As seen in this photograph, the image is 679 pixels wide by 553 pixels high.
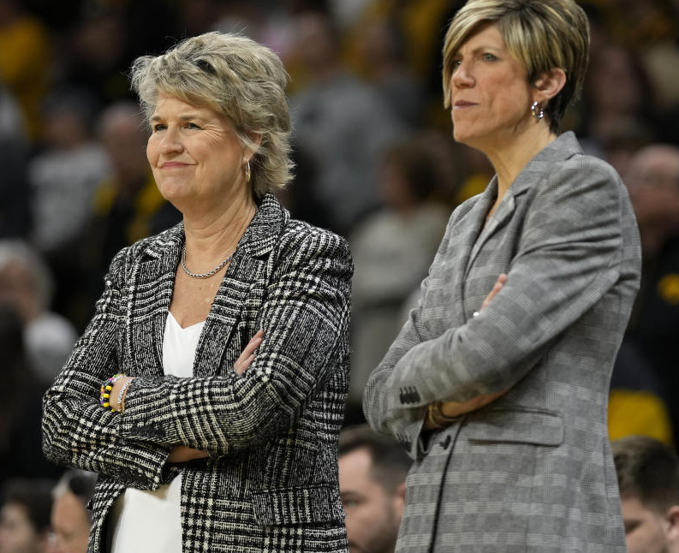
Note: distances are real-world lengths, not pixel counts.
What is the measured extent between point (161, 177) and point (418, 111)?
11.2 metres

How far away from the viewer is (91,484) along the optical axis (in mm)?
8677

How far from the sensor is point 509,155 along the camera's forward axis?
19.2 ft

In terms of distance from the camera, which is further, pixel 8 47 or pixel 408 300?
pixel 8 47

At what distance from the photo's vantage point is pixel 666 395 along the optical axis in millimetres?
12261

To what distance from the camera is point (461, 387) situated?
5.31 meters

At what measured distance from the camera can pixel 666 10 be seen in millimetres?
16881

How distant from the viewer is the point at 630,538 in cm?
777

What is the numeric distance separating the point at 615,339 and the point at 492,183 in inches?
25.4

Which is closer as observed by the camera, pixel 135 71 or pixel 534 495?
pixel 534 495

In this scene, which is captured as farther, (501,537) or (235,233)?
(235,233)

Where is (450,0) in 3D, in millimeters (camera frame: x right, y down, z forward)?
(679, -1685, 18197)

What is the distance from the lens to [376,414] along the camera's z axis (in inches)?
231

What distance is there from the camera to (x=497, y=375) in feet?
17.2

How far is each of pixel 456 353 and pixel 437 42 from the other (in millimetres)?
12558

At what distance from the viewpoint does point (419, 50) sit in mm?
18055

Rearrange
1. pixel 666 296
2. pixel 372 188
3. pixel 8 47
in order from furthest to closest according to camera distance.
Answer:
pixel 8 47
pixel 372 188
pixel 666 296

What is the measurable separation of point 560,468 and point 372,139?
11793mm

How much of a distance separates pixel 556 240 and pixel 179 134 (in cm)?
114

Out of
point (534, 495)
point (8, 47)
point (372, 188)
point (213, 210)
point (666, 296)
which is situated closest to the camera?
point (534, 495)

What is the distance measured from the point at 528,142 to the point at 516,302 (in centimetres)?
62

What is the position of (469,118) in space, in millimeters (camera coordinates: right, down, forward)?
(252, -305, 5763)

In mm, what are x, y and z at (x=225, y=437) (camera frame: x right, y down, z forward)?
(-220, 311, 5764)
